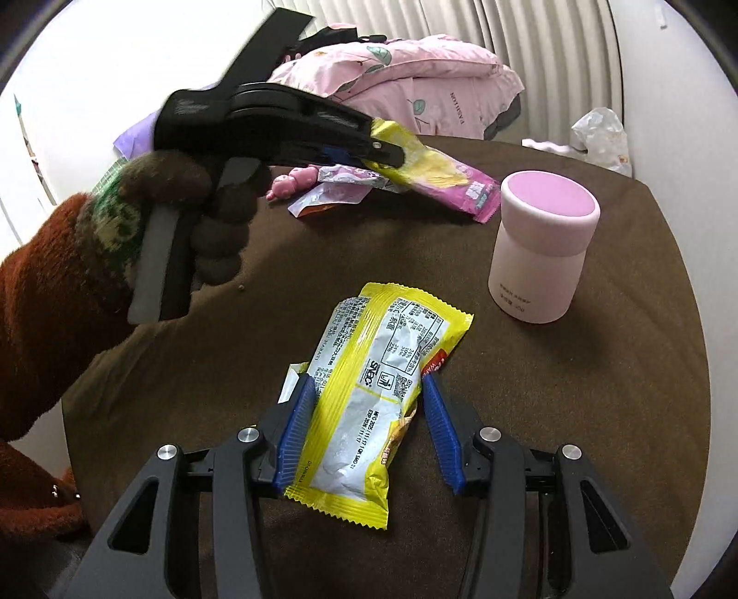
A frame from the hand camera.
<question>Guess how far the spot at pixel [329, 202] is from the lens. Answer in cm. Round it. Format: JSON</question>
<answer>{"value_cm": 25}</answer>
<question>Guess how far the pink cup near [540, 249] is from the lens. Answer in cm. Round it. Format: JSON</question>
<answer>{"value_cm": 11}</answer>
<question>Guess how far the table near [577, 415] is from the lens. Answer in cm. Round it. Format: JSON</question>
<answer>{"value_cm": 10}</answer>
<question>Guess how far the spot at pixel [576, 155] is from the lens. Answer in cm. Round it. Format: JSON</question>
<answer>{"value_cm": 127}</answer>
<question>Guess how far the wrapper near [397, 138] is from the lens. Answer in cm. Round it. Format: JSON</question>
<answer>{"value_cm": 20}</answer>
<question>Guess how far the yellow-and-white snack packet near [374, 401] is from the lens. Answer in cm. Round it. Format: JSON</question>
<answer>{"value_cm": 11}</answer>
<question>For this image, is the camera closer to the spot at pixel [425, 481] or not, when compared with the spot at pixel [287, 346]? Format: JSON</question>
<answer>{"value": true}</answer>
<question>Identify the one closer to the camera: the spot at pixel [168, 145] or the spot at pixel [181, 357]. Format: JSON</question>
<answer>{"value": "spot at pixel [168, 145]"}</answer>
